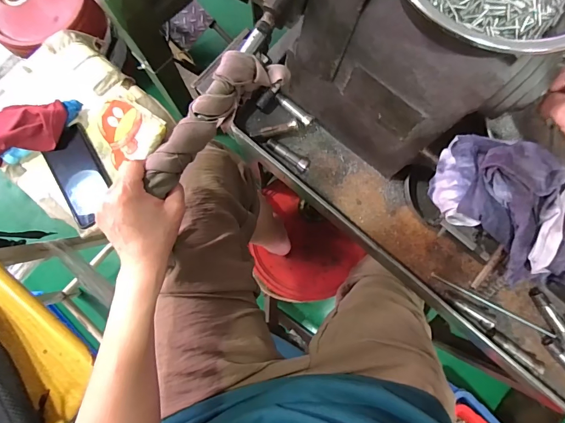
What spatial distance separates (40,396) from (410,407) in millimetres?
483

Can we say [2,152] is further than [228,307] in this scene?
Yes

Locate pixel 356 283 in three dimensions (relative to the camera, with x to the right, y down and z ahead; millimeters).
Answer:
(143, 140, 720)

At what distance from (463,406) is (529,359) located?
26.09 inches

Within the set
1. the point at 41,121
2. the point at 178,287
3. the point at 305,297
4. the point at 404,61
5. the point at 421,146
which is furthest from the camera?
the point at 305,297

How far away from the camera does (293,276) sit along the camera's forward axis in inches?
34.60

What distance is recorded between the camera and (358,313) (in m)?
0.563

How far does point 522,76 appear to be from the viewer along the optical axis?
32.7cm

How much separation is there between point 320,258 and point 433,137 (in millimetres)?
499

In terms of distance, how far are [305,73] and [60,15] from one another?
0.873 m

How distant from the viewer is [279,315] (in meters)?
0.942

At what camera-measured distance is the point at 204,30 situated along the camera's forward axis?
4.038 feet

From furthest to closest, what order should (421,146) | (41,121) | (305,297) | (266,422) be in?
1. (305,297)
2. (41,121)
3. (421,146)
4. (266,422)

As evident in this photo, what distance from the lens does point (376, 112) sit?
18.44 inches

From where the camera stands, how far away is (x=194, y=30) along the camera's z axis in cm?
124.1

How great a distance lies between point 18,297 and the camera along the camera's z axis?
52.8 centimetres

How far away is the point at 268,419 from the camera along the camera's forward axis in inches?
13.14

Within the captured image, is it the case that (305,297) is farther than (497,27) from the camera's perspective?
Yes

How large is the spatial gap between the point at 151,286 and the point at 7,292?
0.338m

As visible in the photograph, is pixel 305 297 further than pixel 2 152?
Yes

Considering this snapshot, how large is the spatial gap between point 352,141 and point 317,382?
1.169ft

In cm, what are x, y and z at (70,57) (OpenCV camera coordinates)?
(-36.0, -26.2, 60.6)

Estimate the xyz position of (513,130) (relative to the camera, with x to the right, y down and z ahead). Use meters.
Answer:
(0.256, -0.090, 0.414)
